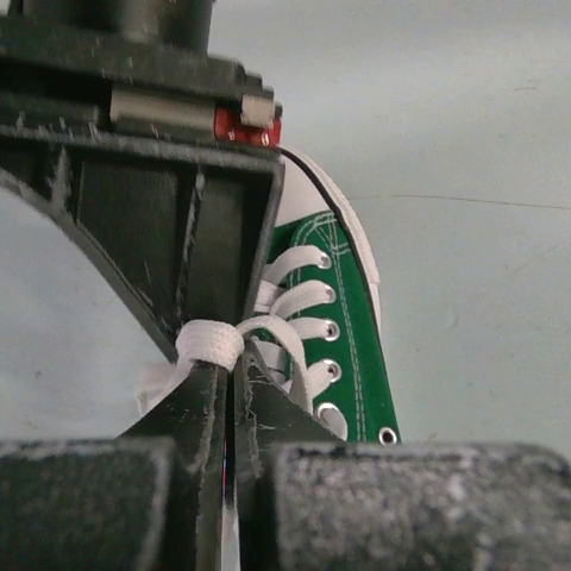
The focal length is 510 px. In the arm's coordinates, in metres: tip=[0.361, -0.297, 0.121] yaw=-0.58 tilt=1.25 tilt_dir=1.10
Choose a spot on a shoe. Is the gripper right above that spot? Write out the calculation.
Shoe: pixel (313, 327)
Where the gripper would land: (302, 398)
Gap right in the picture ≈ 0.016 m
Gap up in the picture ≈ 0.018 m
Picture right, in the arm's axes = (cos(yaw), sin(yaw)) = (cos(-0.58), sin(-0.58)) = (0.836, -0.548)
Picture up, in the arm's axes = (-sin(yaw), cos(yaw)) = (0.548, 0.836)
Move = gap right × picture right + gap up × picture up = 0.016 × (0.836, -0.548) + 0.018 × (0.548, 0.836) = (0.023, 0.006) m
Target = tip + move = (0.361, -0.297) + (0.023, 0.006) = (0.384, -0.291) m
Distance to move = √(0.023² + 0.006²) = 0.024 m
Lined up (within 0.02 m)? 0.024 ≥ 0.02, so no
